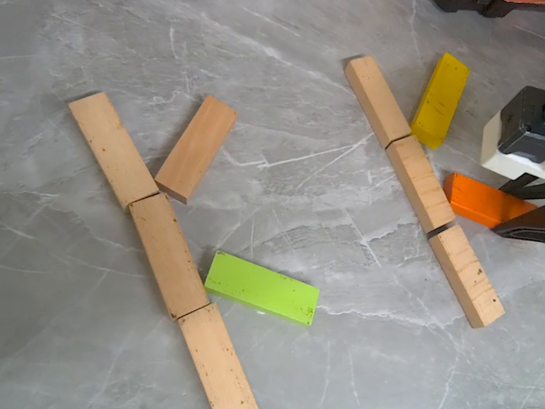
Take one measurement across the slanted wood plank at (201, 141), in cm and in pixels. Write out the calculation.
Real span ≈ 7.5 cm
Edges: (169, 193), (225, 105)
Span in pixels = √((225 - 169)² + (193 - 105)²) = 104 px
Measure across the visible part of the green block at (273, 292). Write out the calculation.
Real span ≈ 7.5 cm
Edges: (209, 269), (316, 308)
Span in pixels = √((316 - 209)² + (308 - 269)²) = 114 px
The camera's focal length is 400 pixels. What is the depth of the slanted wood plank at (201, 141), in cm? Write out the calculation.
Depth = focal length × real span / span in pixels = 400 × 7.5 / 104 = 28.8 cm
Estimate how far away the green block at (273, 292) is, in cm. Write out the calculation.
Depth = focal length × real span / span in pixels = 400 × 7.5 / 114 = 26.3 cm
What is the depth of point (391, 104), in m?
0.344
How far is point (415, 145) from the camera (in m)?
0.339
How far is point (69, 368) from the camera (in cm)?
23.2
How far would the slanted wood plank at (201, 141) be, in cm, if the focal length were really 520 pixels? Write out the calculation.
Depth = focal length × real span / span in pixels = 520 × 7.5 / 104 = 37.5 cm
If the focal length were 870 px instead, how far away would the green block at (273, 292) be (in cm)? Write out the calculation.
Depth = focal length × real span / span in pixels = 870 × 7.5 / 114 = 57.2 cm
